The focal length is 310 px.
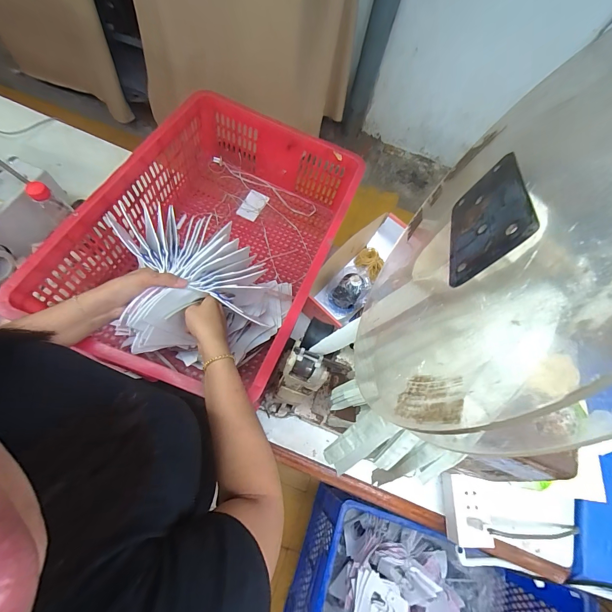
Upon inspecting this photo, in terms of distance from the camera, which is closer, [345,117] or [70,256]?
[70,256]

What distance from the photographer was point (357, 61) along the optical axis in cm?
169.0

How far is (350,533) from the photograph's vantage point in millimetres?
1161

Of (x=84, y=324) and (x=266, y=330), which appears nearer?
(x=84, y=324)

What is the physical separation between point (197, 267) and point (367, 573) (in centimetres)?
121.1

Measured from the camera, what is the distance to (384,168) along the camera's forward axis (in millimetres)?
1912

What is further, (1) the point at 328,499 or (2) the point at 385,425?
(1) the point at 328,499

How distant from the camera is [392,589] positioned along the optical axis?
1054 mm

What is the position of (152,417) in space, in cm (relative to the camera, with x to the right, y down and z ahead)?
(-12.9, 9.4, 26.0)

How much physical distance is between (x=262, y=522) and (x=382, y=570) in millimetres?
1095

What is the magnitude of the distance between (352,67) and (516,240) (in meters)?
2.01

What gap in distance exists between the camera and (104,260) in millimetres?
616

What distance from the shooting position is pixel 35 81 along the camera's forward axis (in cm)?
174.5

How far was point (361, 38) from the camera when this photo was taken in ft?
5.15

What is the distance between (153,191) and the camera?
0.67 meters

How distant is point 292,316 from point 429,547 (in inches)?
48.19

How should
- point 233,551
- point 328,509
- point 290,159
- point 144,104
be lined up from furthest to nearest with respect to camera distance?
point 144,104
point 328,509
point 290,159
point 233,551

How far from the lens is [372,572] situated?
108.0cm

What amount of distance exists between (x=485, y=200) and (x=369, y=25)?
1.90m

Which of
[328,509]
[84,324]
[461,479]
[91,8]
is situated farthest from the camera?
[91,8]

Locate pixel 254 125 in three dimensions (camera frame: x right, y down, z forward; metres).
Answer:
(-0.117, -0.411, 0.706)

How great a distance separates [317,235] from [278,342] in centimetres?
41.5

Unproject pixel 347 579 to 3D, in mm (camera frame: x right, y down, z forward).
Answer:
(145, 960, 1086)
